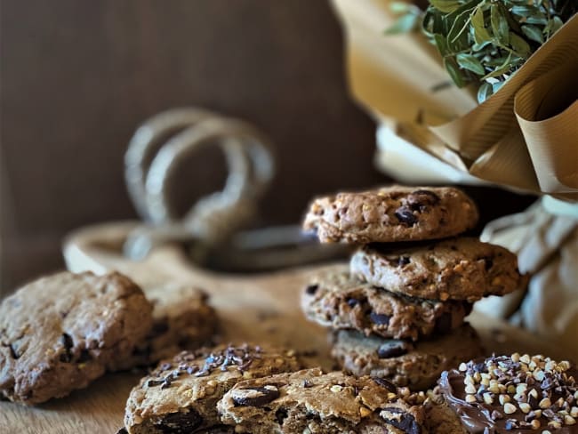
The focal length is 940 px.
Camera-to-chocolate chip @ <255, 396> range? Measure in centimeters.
34.2 centimetres
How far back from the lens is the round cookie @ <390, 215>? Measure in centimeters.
36.4 centimetres
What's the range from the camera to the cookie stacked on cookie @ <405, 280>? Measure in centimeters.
36.8 centimetres
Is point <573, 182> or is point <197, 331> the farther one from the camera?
point <197, 331>
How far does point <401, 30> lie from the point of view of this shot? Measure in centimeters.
45.2 centimetres
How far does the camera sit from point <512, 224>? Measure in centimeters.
48.7 centimetres
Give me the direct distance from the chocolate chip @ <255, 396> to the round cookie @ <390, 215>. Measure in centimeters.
8.6 centimetres
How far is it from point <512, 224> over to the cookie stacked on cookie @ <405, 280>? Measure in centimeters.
13.9 centimetres
